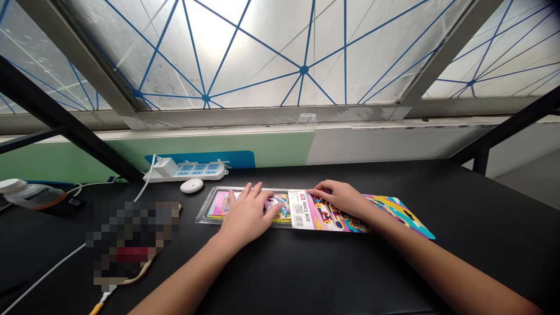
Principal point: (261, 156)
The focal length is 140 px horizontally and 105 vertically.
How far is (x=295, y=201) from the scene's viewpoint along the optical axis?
1.054ft

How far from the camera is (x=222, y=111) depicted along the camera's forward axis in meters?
0.411

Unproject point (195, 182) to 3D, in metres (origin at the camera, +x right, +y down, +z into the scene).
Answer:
(-0.187, 0.099, 0.392)

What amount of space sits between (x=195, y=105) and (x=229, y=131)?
0.433ft

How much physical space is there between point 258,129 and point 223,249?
0.370m

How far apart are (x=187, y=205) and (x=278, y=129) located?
374 mm

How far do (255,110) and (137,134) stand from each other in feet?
1.206

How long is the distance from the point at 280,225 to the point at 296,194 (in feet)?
0.330

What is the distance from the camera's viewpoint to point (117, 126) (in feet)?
1.376

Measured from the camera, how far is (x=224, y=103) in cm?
39.5

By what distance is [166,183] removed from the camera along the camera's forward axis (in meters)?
0.427

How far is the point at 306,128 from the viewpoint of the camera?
40.5cm

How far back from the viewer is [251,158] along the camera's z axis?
48.1 cm

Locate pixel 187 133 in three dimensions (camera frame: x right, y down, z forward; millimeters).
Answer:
(-228, -92, 424)

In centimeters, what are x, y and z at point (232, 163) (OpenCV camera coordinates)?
(-10.4, 3.3, 49.4)

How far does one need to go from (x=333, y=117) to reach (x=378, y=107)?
138 mm

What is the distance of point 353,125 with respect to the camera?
417 mm

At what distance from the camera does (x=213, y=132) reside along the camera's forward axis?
1.395 feet
